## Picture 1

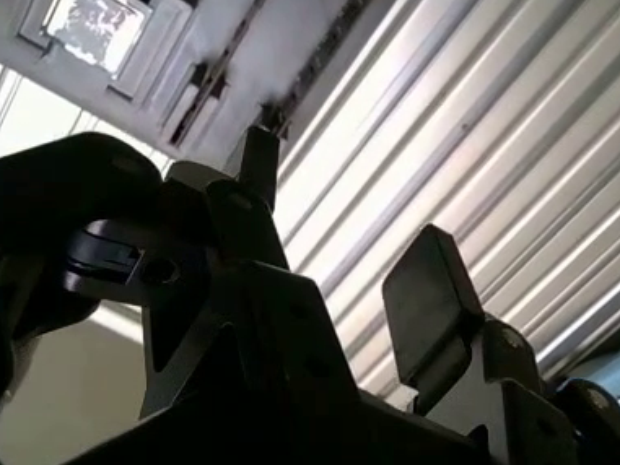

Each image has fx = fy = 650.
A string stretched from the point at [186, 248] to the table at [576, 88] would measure 26 cm.
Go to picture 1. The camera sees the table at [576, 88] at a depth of 31 cm.
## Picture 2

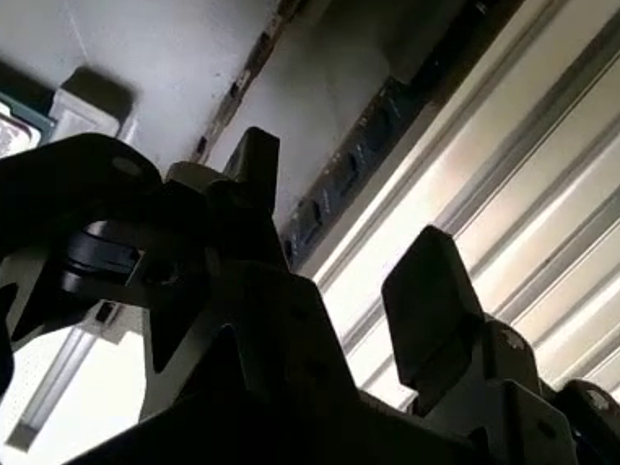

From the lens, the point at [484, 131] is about 19 cm away.
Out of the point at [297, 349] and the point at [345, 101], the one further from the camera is the point at [345, 101].
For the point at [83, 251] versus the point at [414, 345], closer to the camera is the point at [83, 251].
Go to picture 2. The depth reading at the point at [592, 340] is 23 cm.
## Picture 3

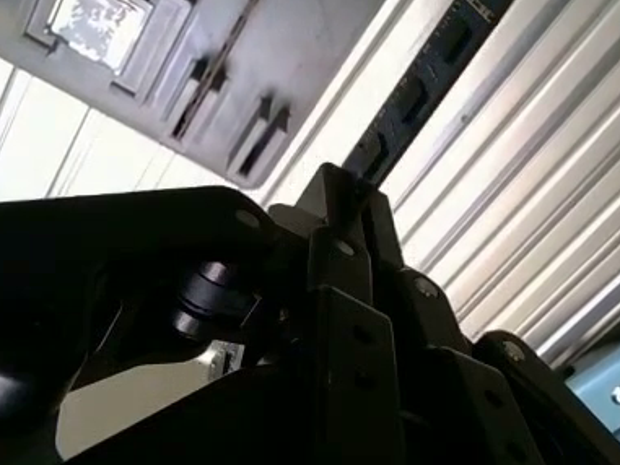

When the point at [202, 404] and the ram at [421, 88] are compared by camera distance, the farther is the ram at [421, 88].
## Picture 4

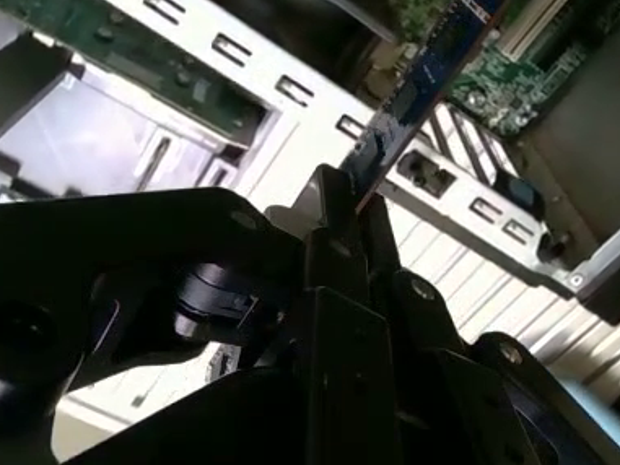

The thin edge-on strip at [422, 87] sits 15 cm from the camera.
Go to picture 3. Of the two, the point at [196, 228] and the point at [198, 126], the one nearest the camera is the point at [196, 228].
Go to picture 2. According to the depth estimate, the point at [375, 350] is 23 cm from the camera.
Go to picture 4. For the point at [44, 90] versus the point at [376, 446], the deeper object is the point at [44, 90].
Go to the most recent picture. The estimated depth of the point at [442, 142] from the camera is 28 cm.
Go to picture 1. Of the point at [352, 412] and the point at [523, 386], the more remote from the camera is the point at [523, 386].
